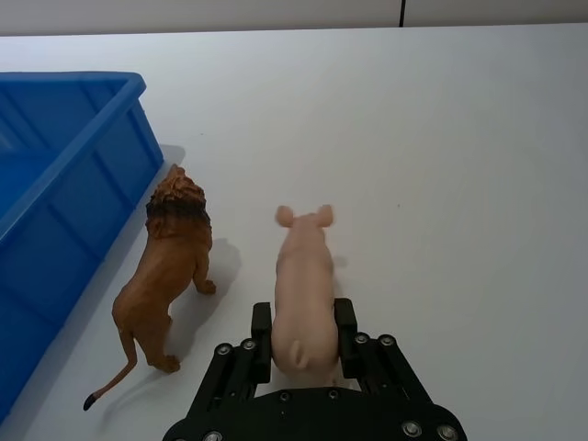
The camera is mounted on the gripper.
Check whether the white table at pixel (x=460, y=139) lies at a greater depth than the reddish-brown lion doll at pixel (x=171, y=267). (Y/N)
Y
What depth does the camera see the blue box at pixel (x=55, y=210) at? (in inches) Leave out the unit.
7.7
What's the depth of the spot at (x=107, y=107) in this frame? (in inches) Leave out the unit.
9.2
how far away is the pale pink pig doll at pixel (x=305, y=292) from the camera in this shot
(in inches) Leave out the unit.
6.4
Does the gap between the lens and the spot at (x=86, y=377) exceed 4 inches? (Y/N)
Y
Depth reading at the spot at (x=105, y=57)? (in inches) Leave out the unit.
17.7
